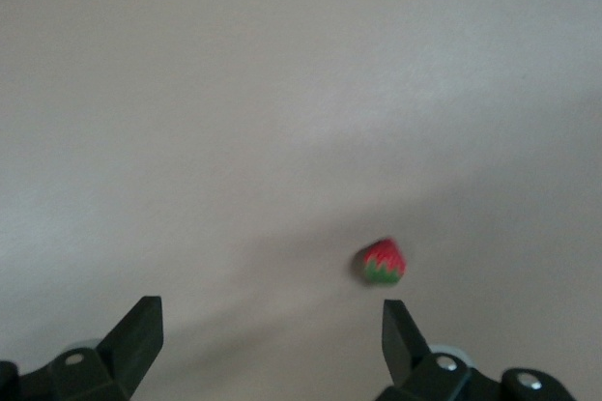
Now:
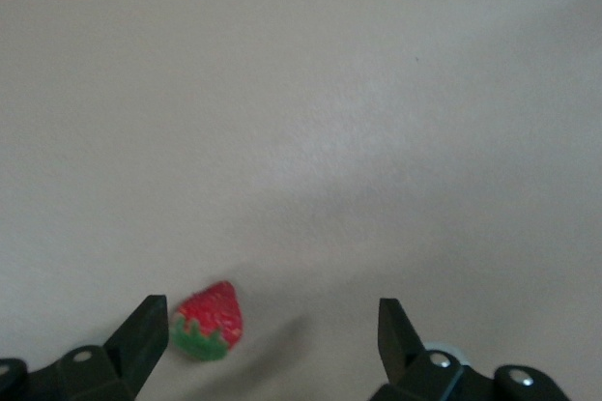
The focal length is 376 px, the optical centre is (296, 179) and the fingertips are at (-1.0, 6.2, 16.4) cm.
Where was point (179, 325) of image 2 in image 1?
[371, 266]
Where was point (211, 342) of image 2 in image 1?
[393, 274]
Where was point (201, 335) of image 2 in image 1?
[387, 270]
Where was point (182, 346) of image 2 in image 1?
[372, 278]
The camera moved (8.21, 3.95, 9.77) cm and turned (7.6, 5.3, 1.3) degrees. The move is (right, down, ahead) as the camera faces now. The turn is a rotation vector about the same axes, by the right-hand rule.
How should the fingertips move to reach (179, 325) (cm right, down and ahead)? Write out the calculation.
Same point in image 1: (371, 266)
Lens distortion: small
With the camera's turn undone = (371, 266) rotated by (-7.6, -5.3, -1.3) degrees = (340, 317)
Parallax in x = 340 - 179 = 161 px
Pixels from centre = 340 - 296 = 44 px
Depth = (focal length × move right - pixels from centre × move ahead) / parallax = (376 × 8.21 - 44 × 9.77) / 161 = (3086.96 - 429.88) / 161 = 2657.08 / 161 = 16.5 cm
Right of the camera = (x - centre x) × depth / focal length = (179 - 296) × 16.5 / 376 = -5.1 cm
Down from the camera = (y - centre y) × depth / focal length = (325 - 179) × 16.5 / 376 = 6.4 cm
Offset = (right, down, depth) - fingertips = (-5.1, 6.4, 16.5) - (-1.0, 6.2, 16.4) = (-4.1, 0.2, 0.1) cm
Between the fingers? maybe
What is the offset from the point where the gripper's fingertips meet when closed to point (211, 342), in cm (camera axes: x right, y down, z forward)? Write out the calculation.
Same point in image 1: (393, 274)
Lens distortion: small
With the camera's turn undone = (393, 274) rotated by (-7.6, -5.3, -1.3) degrees = (363, 325)
Parallax in x = 363 - 211 = 152 px
Pixels from centre = 363 - 296 = 67 px
Depth = (focal length × move right - pixels from centre × move ahead) / parallax = (376 × 8.21 - 67 × 9.77) / 152 = (3086.96 - 654.59) / 152 = 2432.37 / 152 = 16.0 cm
Right of the camera = (x - centre x) × depth / focal length = (211 - 296) × 16.0 / 376 = -3.6 cm
Down from the camera = (y - centre y) × depth / focal length = (342 - 179) × 16.0 / 376 = 6.9 cm
Offset = (right, down, depth) - fingertips = (-3.6, 6.9, 16.0) - (-1.0, 6.2, 16.4) = (-2.6, 0.7, -0.4) cm
Between the fingers? maybe
